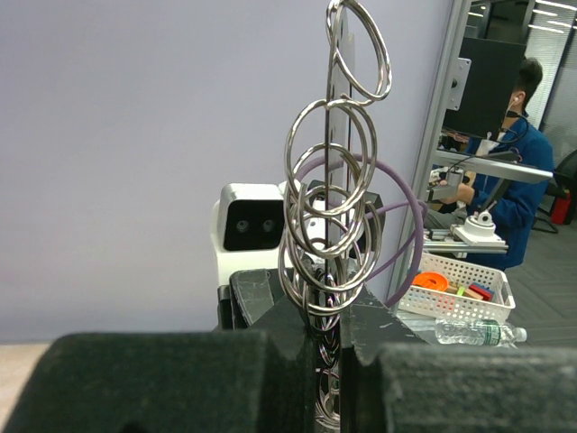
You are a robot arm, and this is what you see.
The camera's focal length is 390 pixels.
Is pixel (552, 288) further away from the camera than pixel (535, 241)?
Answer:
no
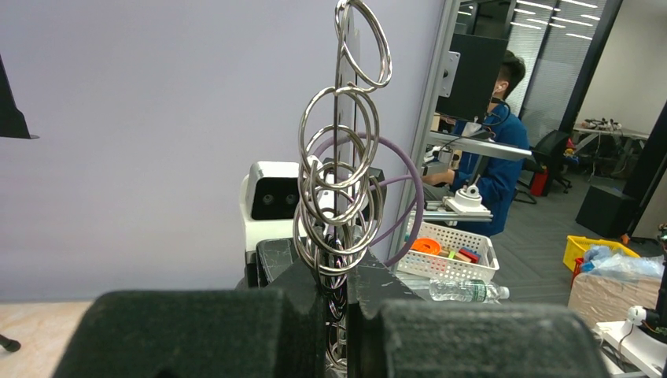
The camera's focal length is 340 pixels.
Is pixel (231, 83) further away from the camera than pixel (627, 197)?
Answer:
no
